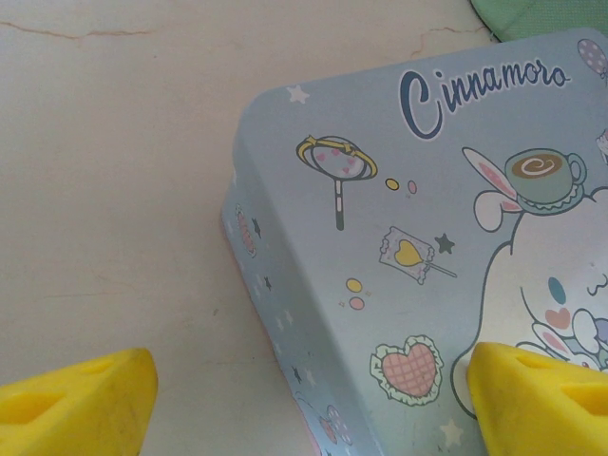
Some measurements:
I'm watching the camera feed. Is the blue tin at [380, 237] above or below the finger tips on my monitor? above
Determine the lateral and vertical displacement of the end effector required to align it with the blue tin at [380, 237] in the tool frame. right by 0.017 m and up by 0.029 m
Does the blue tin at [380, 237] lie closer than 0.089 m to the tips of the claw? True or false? true
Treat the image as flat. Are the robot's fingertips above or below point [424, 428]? above
